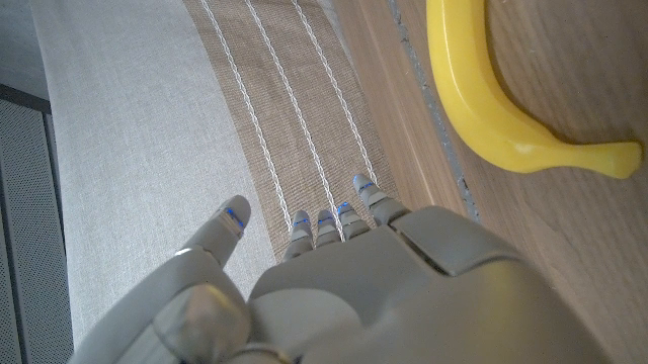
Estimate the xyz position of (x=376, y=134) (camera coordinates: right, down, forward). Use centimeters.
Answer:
(13.2, -11.1, 52.3)

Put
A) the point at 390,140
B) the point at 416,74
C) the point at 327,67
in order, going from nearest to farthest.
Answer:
the point at 416,74
the point at 390,140
the point at 327,67

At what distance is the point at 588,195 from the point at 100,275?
81.4 centimetres

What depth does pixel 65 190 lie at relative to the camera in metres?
0.583

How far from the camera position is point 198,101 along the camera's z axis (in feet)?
1.907

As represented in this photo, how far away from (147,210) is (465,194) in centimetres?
65.6

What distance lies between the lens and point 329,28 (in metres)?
0.570

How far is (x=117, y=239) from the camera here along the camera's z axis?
55.2cm

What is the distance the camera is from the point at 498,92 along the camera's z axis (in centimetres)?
15.4

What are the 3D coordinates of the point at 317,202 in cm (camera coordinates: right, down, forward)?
(-0.3, 3.2, 51.3)

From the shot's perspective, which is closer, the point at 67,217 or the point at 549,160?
the point at 549,160

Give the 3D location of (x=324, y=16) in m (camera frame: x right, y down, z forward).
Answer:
(0.014, -0.399, 0.576)

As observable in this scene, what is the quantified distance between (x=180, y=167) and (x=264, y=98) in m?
0.260

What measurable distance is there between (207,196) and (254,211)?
12.4 centimetres

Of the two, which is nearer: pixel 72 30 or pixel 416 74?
pixel 416 74

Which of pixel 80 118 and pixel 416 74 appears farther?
pixel 80 118

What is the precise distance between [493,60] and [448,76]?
30 millimetres

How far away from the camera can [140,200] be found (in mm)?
560

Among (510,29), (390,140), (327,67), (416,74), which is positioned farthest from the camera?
(327,67)

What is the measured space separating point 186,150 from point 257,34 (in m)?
0.329

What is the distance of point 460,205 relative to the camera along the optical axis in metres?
0.265

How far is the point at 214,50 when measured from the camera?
1.967 ft

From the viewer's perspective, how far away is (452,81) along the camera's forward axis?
0.534 ft
